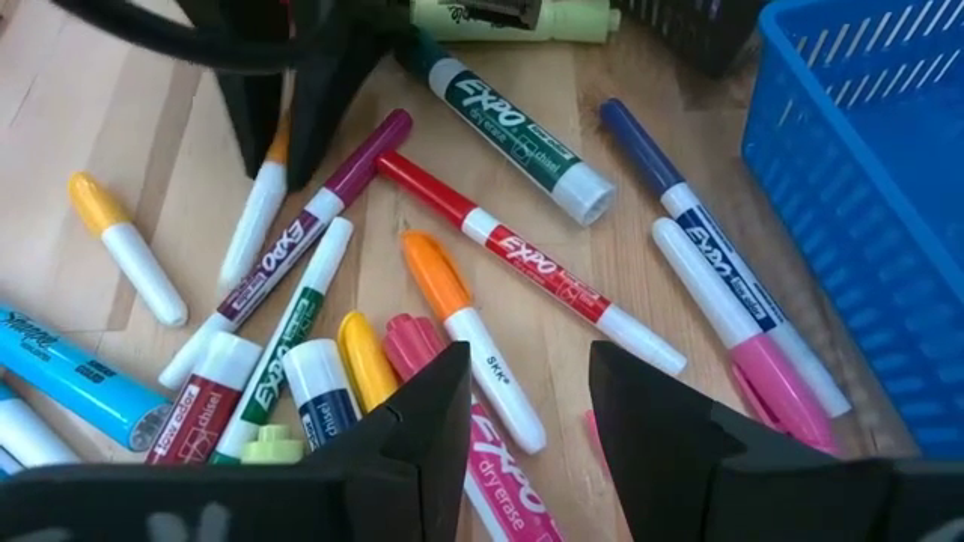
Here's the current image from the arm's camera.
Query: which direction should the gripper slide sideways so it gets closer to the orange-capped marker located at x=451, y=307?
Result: Left
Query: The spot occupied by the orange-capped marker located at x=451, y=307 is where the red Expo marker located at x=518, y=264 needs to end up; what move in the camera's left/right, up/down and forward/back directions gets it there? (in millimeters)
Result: 24 millimeters left, 15 millimeters down, 7 millimeters back
